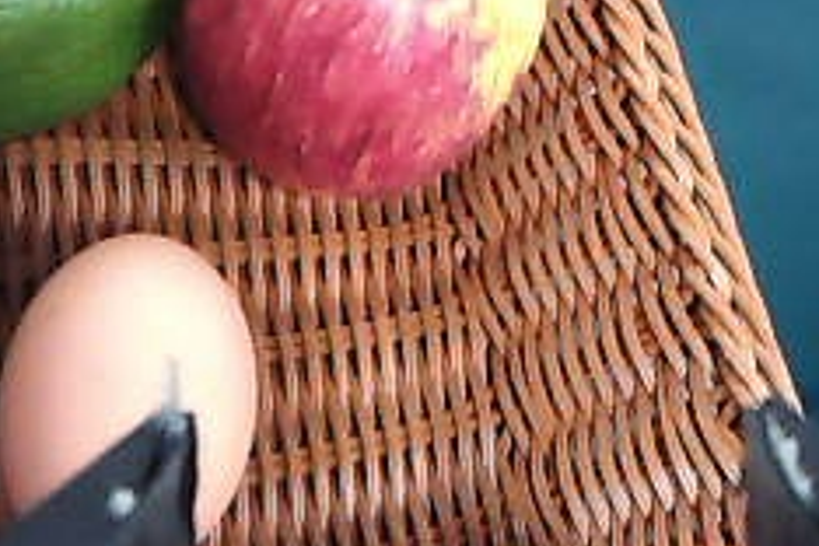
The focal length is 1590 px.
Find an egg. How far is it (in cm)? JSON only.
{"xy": [134, 334], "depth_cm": 27.1}
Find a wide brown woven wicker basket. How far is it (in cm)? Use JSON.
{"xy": [516, 355], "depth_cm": 33.1}
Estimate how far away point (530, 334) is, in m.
0.329
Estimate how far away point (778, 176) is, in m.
0.398
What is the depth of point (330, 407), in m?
0.318
